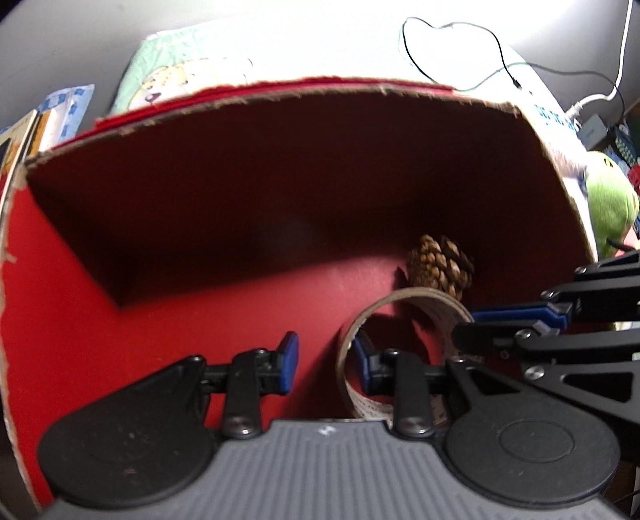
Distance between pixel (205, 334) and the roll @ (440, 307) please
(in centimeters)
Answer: Estimated: 16.3 centimeters.
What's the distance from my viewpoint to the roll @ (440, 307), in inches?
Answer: I'd estimate 7.0 inches.
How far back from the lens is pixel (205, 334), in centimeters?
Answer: Somewhere near 19.7 centimeters.
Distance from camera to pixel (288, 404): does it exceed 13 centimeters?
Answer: yes
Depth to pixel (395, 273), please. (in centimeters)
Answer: The camera is 23.1 centimeters from pixel (395, 273).
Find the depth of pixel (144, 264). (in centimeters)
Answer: I'd say 20.7 centimeters.
